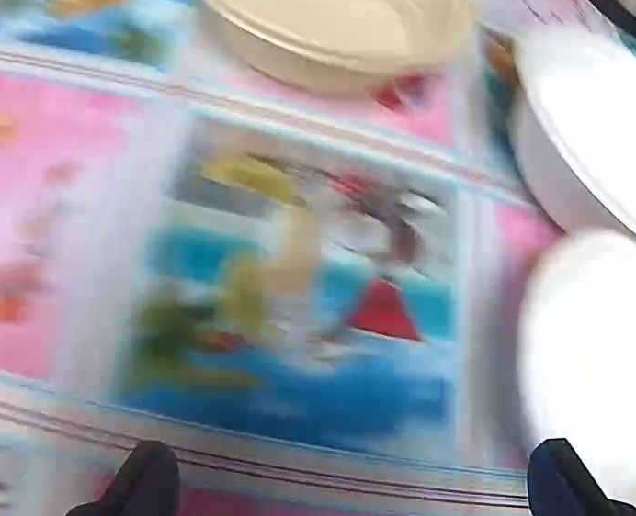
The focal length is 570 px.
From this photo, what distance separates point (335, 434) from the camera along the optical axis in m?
0.19

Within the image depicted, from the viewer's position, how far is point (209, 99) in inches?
9.57

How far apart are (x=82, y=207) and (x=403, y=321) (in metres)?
0.13

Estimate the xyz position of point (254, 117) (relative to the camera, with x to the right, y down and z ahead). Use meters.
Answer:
(-0.028, -0.062, 0.244)

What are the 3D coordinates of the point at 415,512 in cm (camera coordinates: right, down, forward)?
(3.4, 9.0, 18.3)

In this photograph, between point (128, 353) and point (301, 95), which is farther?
point (301, 95)

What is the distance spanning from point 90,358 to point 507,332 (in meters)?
0.17

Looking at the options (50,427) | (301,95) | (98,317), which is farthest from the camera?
(301,95)

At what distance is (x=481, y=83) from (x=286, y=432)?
0.736ft

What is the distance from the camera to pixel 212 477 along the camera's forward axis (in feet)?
0.56

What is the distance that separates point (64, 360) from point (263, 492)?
80 mm

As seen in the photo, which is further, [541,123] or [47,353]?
[541,123]

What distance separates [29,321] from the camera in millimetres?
177

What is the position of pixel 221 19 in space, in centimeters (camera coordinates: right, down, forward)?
(-4.4, -10.7, 23.7)

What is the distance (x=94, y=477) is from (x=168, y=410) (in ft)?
0.11

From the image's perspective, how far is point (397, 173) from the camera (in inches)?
9.92

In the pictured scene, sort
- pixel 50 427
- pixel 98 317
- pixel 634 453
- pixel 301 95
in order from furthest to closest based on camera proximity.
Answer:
pixel 301 95 → pixel 634 453 → pixel 98 317 → pixel 50 427

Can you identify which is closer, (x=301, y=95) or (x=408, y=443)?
(x=408, y=443)

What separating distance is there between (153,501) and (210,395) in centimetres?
9.0

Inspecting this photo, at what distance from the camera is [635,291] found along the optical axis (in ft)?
0.68

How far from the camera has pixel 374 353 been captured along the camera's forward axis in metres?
0.21

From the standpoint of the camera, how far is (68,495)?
6.12 inches

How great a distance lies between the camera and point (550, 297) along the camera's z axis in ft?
0.62
